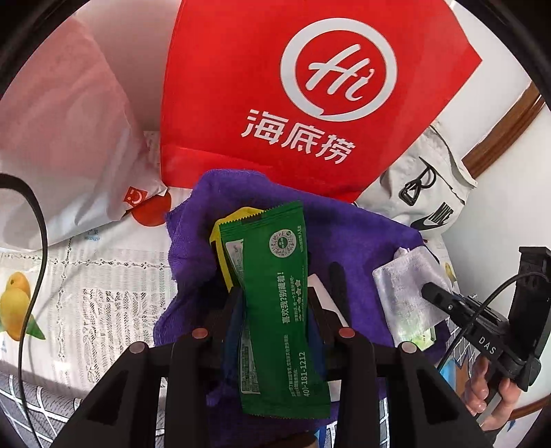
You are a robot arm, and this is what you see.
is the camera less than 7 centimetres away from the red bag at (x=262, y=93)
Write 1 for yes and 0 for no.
0
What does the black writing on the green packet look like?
The writing on the green packet is white, not black.
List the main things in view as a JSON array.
["red bag with white logo", "green printed packet", "purple fabric container", "white crinkled packet", "pale pink and white bag", "patterned cloth", "black gripper"]
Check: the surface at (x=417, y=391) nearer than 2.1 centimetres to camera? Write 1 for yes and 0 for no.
0
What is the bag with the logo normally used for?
Carrying items
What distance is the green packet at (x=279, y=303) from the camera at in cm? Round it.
In camera coordinates, the green packet at (x=279, y=303) has a depth of 11 centimetres.
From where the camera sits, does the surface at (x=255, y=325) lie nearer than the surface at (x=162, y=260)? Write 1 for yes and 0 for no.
1
